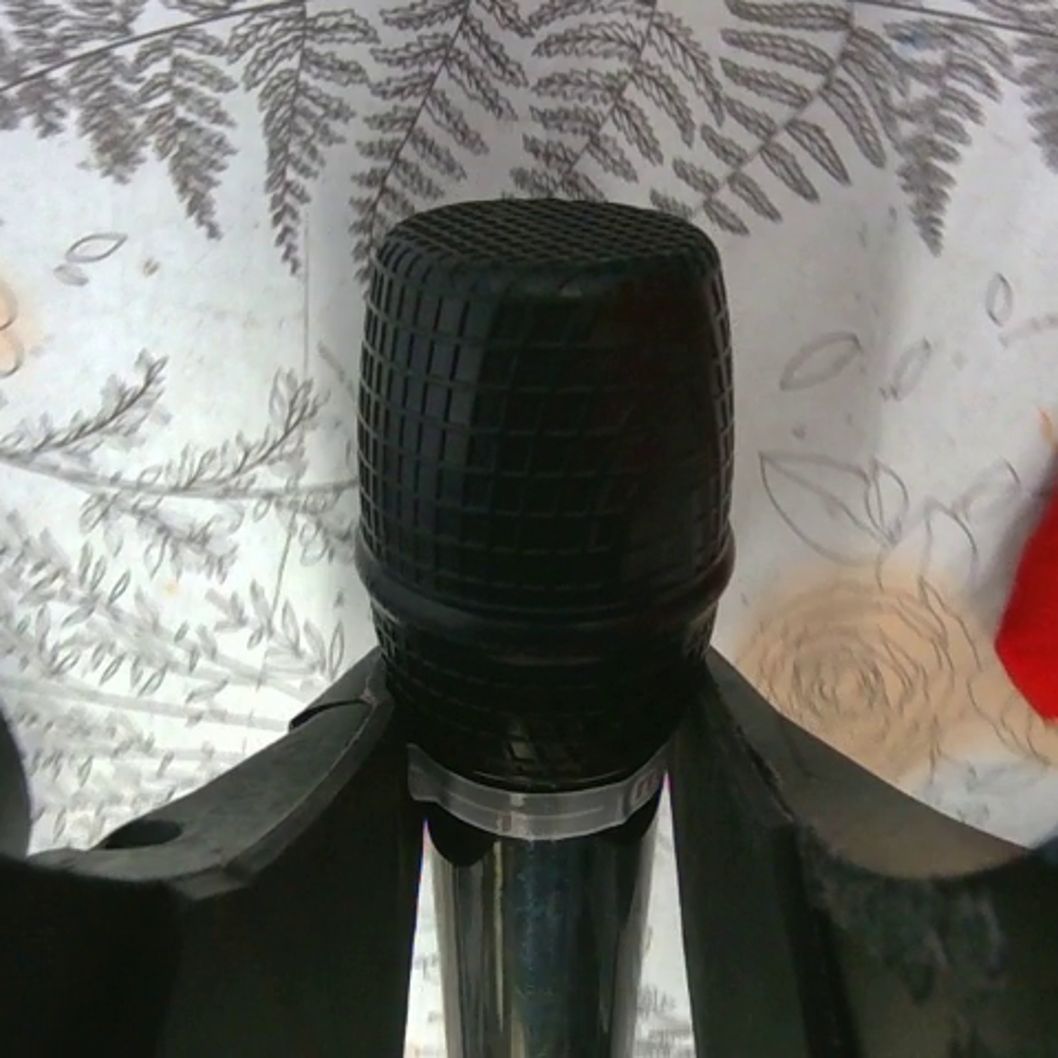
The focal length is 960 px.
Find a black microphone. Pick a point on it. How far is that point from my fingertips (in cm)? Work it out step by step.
Where the fingertips would meet: at (550, 657), depth ≈ 14.9 cm
Black microphone: at (538, 419), depth ≈ 9.2 cm
Forward = object depth − fingertip depth = 9.2 − 14.9 = -5.7 cm
Right of the fingertips ≈ -0.1 cm
Down from the fingertips ≈ -3.0 cm
Distance = √(forward² + right² + down²) = √((-5.7)² + (-0.1)² + (-3.0)²) = 6.4 cm
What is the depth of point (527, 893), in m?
0.12
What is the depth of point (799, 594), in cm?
15.6
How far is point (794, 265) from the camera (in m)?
0.14
